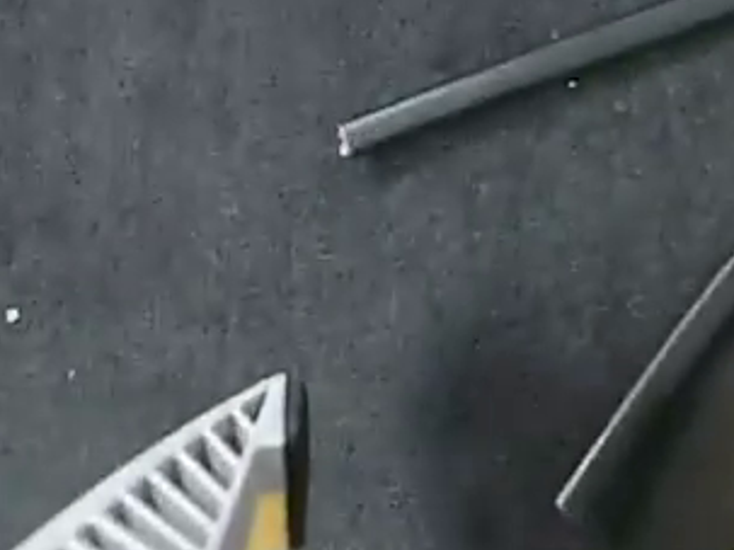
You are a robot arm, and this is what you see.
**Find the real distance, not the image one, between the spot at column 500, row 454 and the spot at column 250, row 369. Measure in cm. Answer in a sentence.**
The estimated distance from the spot at column 250, row 369 to the spot at column 500, row 454 is 3.5 centimetres.

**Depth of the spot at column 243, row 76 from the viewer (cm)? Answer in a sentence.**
The z-distance from the camera to the spot at column 243, row 76 is 15.4 centimetres.

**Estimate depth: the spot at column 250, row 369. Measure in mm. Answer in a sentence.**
The estimated depth of the spot at column 250, row 369 from the camera is 150 millimetres.

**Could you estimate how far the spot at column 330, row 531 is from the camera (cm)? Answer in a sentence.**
Looking through the camera, the spot at column 330, row 531 is about 14.5 centimetres away.

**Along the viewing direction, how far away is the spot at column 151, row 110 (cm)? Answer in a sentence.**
The spot at column 151, row 110 is at a depth of 15.8 centimetres.

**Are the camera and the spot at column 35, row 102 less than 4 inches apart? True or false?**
False

